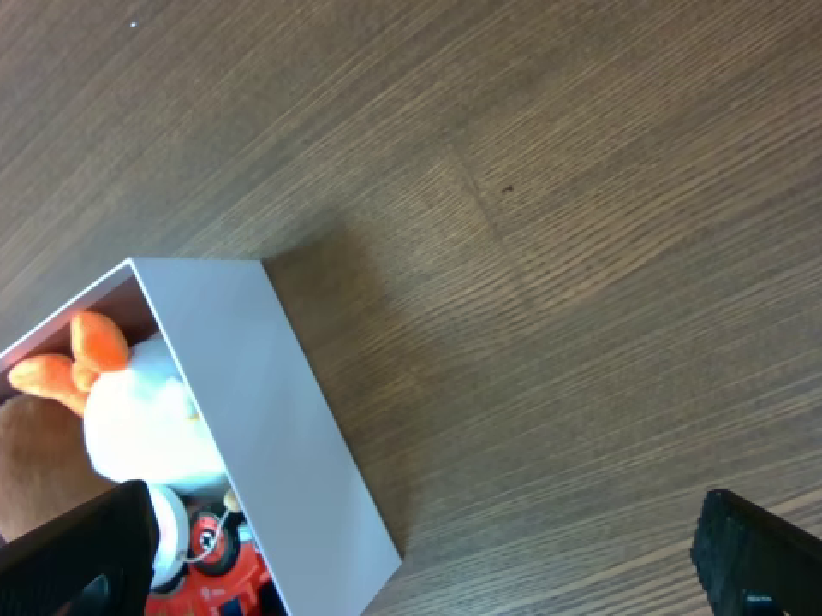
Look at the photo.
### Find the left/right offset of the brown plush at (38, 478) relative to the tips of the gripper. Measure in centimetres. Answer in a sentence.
The left/right displacement of the brown plush at (38, 478) relative to the tool tip is 20.9 cm left.

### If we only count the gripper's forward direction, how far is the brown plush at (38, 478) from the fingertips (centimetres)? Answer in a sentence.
Depth-wise, along the approach, the brown plush at (38, 478) lies in front of the fingers by 15.1 cm.

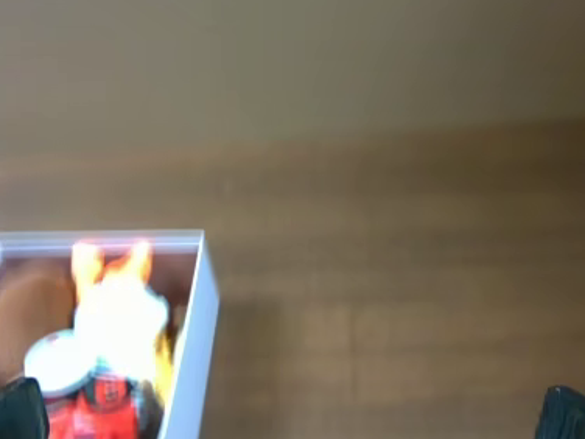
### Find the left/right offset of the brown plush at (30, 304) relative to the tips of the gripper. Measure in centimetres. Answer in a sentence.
The left/right displacement of the brown plush at (30, 304) relative to the tool tip is 22.0 cm left.

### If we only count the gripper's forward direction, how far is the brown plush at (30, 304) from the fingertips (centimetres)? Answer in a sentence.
Depth-wise, along the approach, the brown plush at (30, 304) lies in front of the fingers by 26.7 cm.

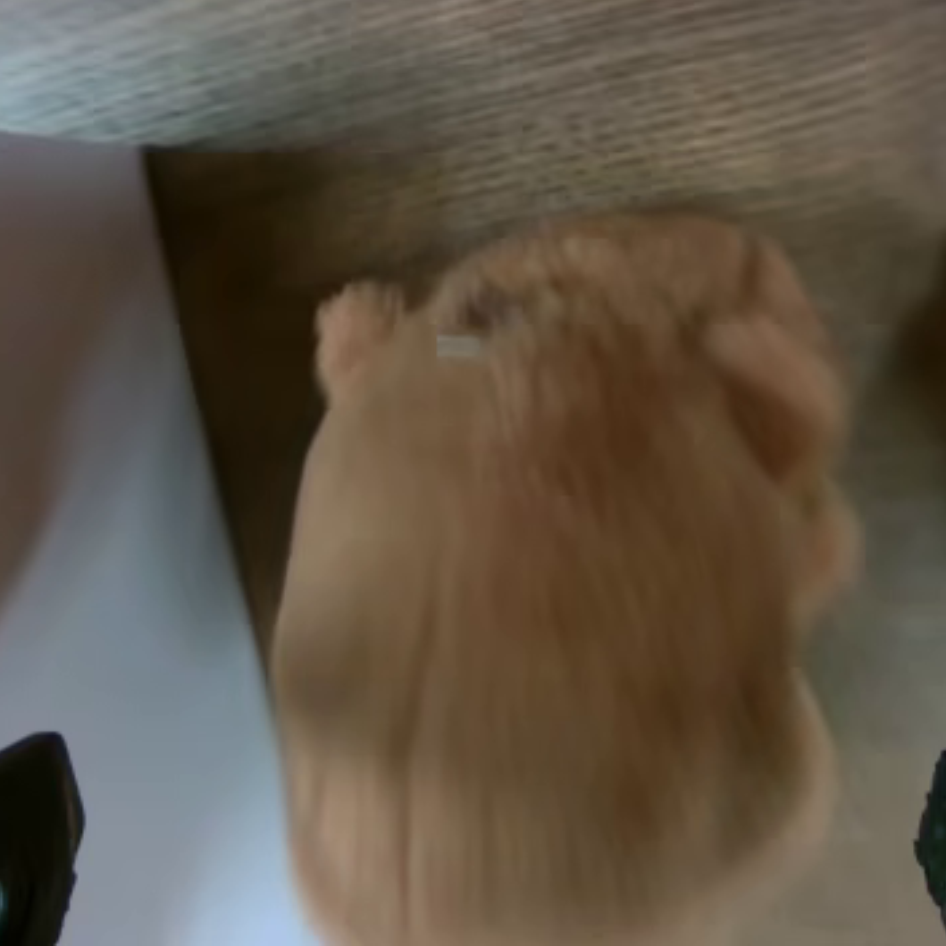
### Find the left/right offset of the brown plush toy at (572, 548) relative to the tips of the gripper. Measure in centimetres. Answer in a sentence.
The left/right displacement of the brown plush toy at (572, 548) relative to the tool tip is 0.7 cm right.

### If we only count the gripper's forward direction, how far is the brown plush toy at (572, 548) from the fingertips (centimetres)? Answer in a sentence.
Depth-wise, along the approach, the brown plush toy at (572, 548) lies in front of the fingers by 1.9 cm.

